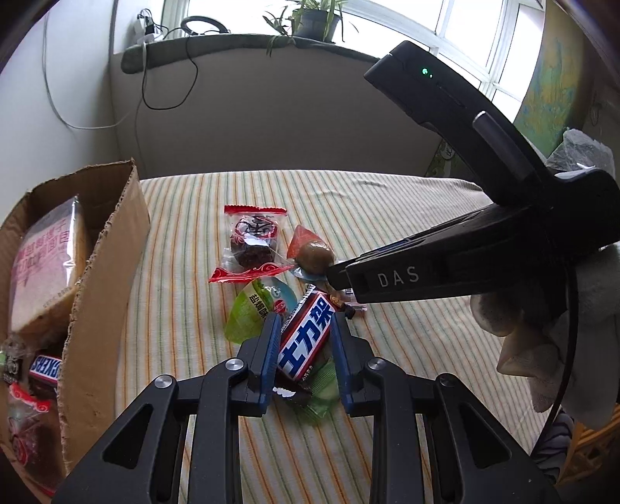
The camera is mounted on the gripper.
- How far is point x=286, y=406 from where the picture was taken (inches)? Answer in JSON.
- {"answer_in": 4.6}
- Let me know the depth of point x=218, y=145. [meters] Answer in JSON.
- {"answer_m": 0.566}
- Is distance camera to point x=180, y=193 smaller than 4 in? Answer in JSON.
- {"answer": false}
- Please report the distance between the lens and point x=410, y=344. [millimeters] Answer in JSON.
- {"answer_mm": 156}
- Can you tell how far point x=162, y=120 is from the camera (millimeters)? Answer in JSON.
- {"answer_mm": 456}
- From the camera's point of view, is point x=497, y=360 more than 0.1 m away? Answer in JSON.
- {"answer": true}
